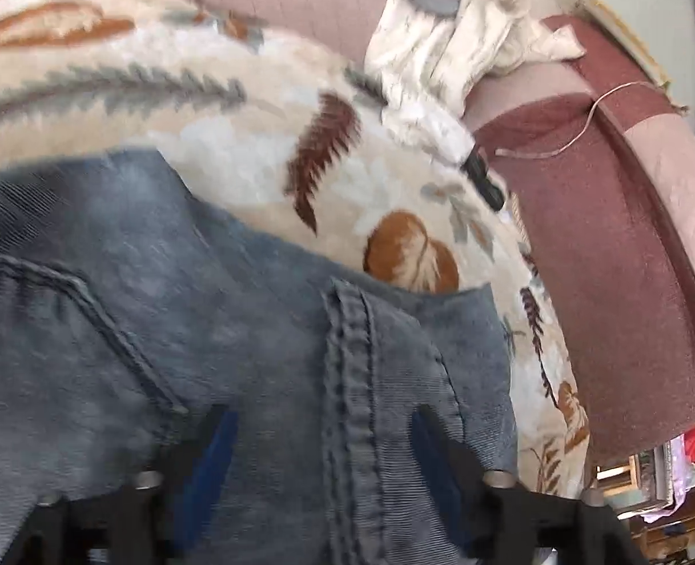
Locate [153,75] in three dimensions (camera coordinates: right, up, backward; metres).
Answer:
(-0.142, 0.165, -0.205)

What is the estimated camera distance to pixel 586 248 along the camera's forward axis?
24.01 inches

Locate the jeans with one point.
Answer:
(103,339)

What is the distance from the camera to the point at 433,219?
0.39m

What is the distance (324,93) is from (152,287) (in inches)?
12.84

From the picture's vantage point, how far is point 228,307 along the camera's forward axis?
5.70 inches

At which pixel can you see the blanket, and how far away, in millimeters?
[205,116], 222 millimeters

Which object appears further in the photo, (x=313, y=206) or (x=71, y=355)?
(x=313, y=206)

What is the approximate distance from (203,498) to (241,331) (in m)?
0.08

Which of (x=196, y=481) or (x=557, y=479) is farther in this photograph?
(x=557, y=479)

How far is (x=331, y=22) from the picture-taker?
15.36 inches

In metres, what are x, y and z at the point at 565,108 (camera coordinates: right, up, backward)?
(0.497, 0.405, -0.610)

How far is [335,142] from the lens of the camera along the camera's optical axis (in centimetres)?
32.0

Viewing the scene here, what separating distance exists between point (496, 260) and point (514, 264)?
0.235ft

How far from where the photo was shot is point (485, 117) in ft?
2.16

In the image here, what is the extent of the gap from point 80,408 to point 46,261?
0.06m

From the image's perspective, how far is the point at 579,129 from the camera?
0.63m

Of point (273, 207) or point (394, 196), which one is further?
point (394, 196)

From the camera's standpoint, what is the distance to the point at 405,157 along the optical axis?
0.42 m
